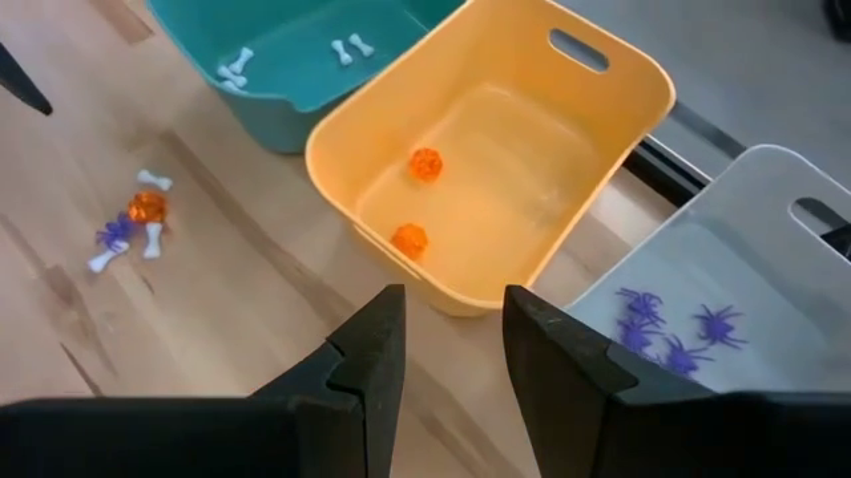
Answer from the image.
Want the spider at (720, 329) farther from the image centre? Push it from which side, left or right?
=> left
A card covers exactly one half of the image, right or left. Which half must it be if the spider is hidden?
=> right
